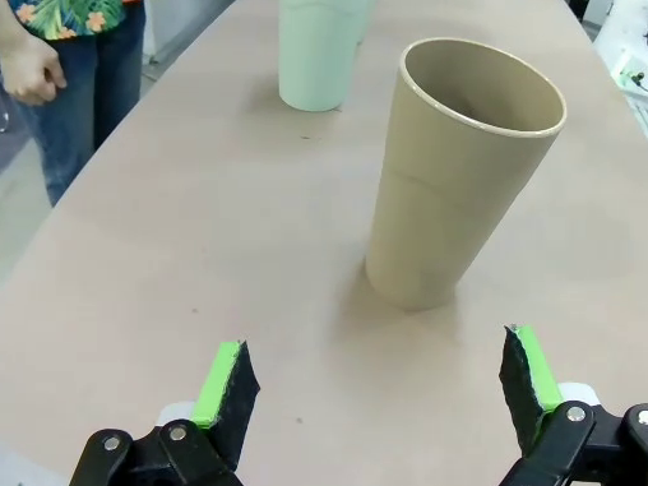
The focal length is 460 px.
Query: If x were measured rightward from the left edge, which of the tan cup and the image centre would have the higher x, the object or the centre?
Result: The object.
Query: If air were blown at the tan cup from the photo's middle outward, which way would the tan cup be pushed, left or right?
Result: Right.
